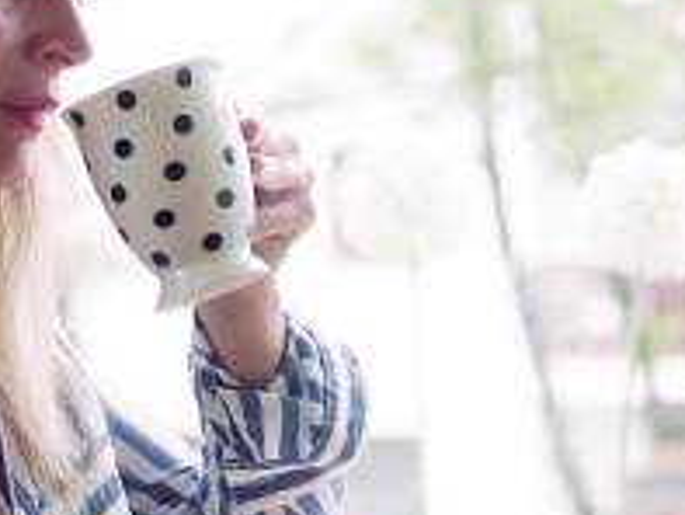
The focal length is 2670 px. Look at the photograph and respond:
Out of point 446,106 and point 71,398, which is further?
point 446,106

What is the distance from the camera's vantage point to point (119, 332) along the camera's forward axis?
2.60m

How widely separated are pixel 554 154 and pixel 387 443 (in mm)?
323

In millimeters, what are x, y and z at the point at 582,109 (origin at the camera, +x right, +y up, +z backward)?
(223, 137, -2481)

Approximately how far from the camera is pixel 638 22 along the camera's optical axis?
2.47 metres

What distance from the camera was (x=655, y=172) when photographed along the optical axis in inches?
95.4

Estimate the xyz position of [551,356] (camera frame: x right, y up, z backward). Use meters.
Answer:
(0.20, -0.09, -2.50)

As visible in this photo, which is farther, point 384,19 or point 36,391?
point 384,19

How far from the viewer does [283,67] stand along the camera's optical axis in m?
2.55

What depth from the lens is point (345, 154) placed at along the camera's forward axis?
2.53 meters

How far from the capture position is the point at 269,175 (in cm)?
164

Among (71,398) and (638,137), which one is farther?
(638,137)

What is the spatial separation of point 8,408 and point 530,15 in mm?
923

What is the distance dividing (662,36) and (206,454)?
0.83 metres

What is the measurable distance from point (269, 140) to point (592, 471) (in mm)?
914

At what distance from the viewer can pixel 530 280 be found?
2.51 meters

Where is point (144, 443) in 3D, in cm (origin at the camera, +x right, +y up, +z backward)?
(-14, -13, -188)

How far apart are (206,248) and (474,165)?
101 cm

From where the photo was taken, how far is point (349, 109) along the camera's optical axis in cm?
253

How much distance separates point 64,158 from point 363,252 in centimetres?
69

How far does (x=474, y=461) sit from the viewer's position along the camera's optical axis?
8.31 ft
